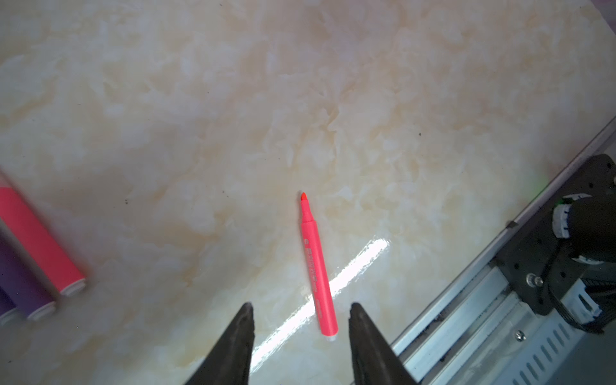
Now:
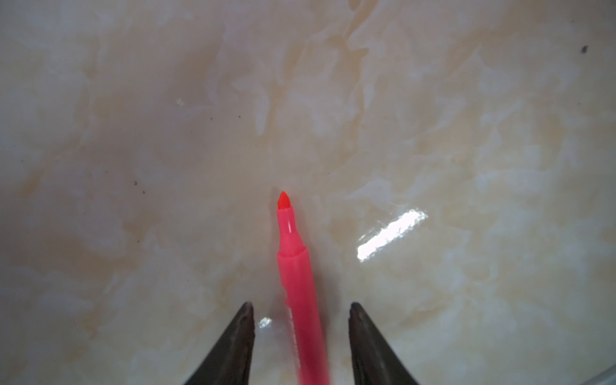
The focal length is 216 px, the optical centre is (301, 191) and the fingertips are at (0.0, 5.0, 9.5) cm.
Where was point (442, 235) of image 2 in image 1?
[376, 212]
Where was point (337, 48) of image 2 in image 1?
[323, 130]
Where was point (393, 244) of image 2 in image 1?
[355, 218]
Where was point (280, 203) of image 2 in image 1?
[302, 197]
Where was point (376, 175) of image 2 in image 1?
[344, 185]
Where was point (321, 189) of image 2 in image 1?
[320, 192]
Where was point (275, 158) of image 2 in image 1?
[297, 177]
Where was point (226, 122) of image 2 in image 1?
[273, 161]
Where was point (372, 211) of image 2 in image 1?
[344, 202]
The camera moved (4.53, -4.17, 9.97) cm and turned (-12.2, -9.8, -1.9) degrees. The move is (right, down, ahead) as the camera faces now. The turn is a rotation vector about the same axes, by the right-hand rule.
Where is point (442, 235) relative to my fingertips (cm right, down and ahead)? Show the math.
In image 1: (376, 212)
Lens distortion: small
Corrected for the turn = (376, 212) rotated by (12.2, 9.8, 1.9) degrees = (421, 169)
Shift in y = 169 - 235 = -66 px
Pixels from centre = 169 - 191 = -22 px
Depth = (focal length * move down - pixels from centre * move ahead) / shift = (216 * (-4.17) - (-22) * 9.97) / (-66) = (-900.72 - (-219.34)) / (-66) = -681.38 / (-66) = 10.3 cm
Right of the camera = (x - centre x) * depth / focal length = (442 - 301) * 10.3 / 216 = 6.7 cm
Down from the camera = (y - centre y) * depth / focal length = (235 - 191) * 10.3 / 216 = 2.1 cm
Offset = (right, down, depth) - fingertips = (6.7, 2.1, 10.3) - (0.0, 5.0, 9.5) = (6.7, -2.9, 0.8) cm
Would the fingertips close on that exact spot? no
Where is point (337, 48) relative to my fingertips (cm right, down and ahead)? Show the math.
In image 1: (323, 130)
Lens distortion: small
Corrected for the turn = (323, 130) rotated by (12.2, 9.8, 1.9) degrees = (369, 74)
Shift in x = 369 - 337 = 32 px
Pixels from centre = 369 - 301 = 68 px
Depth = (focal length * move right - pixels from centre * move ahead) / shift = (216 * 4.53 - 68 * 9.97) / 32 = (978.48 - 677.96) / 32 = 300.52 / 32 = 9.4 cm
Right of the camera ≈ 1.6 cm
Down from the camera ≈ -5.8 cm
Offset = (right, down, depth) - fingertips = (1.6, -5.8, 9.4) - (0.0, 5.0, 9.5) = (1.6, -10.8, -0.1) cm
Would the fingertips close on that exact spot? no
